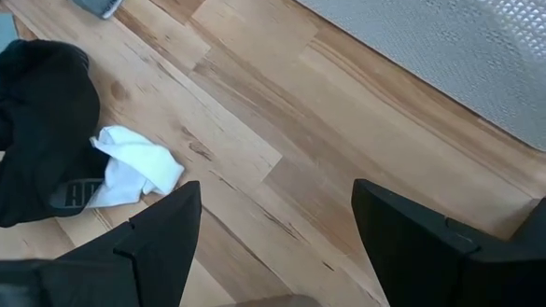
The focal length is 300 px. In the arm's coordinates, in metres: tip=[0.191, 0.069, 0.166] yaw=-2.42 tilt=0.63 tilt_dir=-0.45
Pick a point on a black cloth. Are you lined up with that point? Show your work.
Black cloth: pixel (40, 106)
Where the gripper would land if it went straight down: (319, 200)
Error right in the picture ~ -0.289 m
Error up in the picture ~ 0.100 m
Picture right, in the arm's axes = (cos(yaw), sin(yaw)) = (cos(-2.42), sin(-2.42)) = (-0.751, -0.661)
Picture up, in the arm's axes = (-sin(yaw), cos(yaw)) = (0.661, -0.751)
Move = error right * picture right + error up * picture up = -0.289 * (-0.751, -0.661) + 0.100 * (0.661, -0.751) = (0.283, 0.116) m
Goal = tip + move = (0.191, 0.069) + (0.283, 0.116) = (0.474, 0.185) m
Length of the move = sqrt(0.283**2 + 0.116**2) = 0.306 m
Lined up (within 0.02 m)? 0.306 >= 0.02, so no
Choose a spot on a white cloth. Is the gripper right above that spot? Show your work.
White cloth: pixel (145, 171)
Where the gripper would land if it went straight down: (319, 200)
Error right in the picture ~ -0.170 m
Error up in the picture ~ 0.030 m
Picture right, in the arm's axes = (cos(yaw), sin(yaw)) = (cos(-2.42), sin(-2.42)) = (-0.751, -0.661)
Picture up, in the arm's axes = (-sin(yaw), cos(yaw)) = (0.661, -0.751)
Move = error right * picture right + error up * picture up = -0.170 * (-0.751, -0.661) + 0.030 * (0.661, -0.751) = (0.148, 0.090) m
Goal = tip + move = (0.191, 0.069) + (0.148, 0.090) = (0.339, 0.159) m
Length of the move = sqrt(0.148**2 + 0.090**2) = 0.173 m
Lined up (within 0.02 m)? 0.173 >= 0.02, so no
